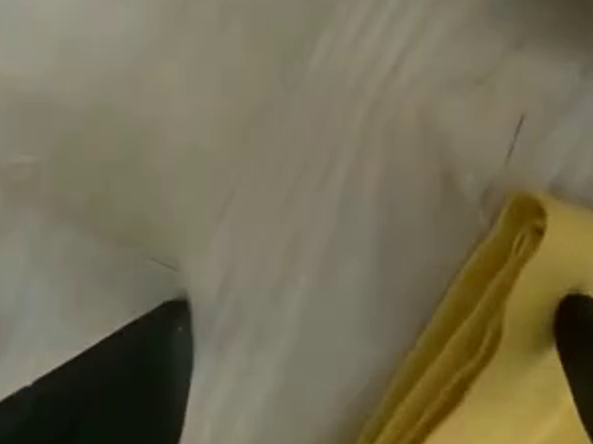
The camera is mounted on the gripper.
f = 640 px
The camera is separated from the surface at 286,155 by 11 cm.
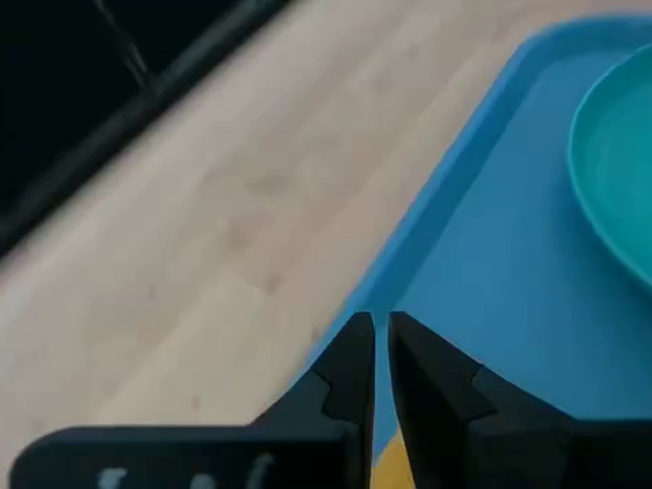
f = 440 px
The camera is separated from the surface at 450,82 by 38 cm.
